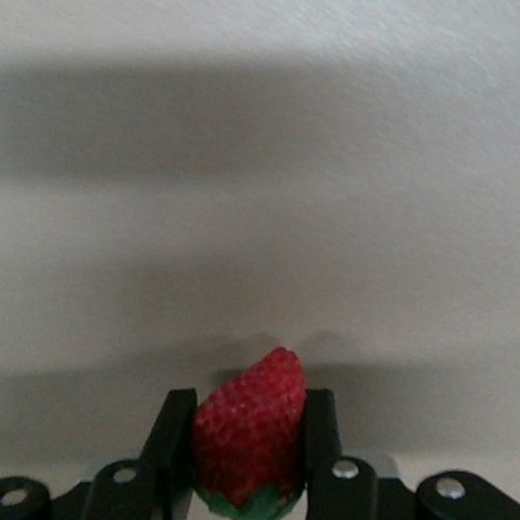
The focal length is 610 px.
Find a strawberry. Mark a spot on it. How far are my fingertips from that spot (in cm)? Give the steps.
Where the fingertips would meet: at (250, 423), depth ≈ 16.4 cm
Strawberry: at (246, 426), depth ≈ 13.1 cm
Ahead = object depth − fingertip depth = 13.1 − 16.4 = -3.3 cm
Right of the fingertips ≈ 0.1 cm
Down from the fingertips ≈ -1.1 cm
Total distance = √(ahead² + right² + down²) = √((-3.3)² + 0.1² + (-1.1)²) = 3.5 cm
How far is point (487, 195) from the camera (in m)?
0.15
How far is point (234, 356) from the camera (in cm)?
16.5
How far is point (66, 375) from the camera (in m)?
0.17
